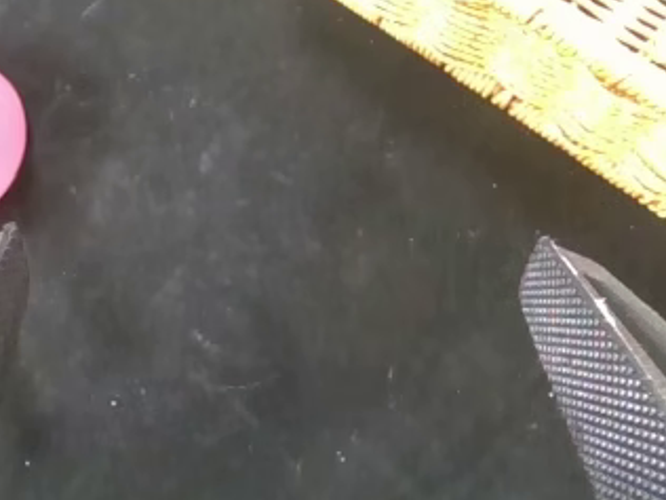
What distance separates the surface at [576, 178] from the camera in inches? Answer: Roughly 10.5 inches.
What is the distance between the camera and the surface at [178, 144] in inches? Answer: Roughly 11.4 inches.
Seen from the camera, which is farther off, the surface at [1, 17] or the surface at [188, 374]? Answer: The surface at [1, 17].
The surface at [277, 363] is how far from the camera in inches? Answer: Roughly 10.4 inches.
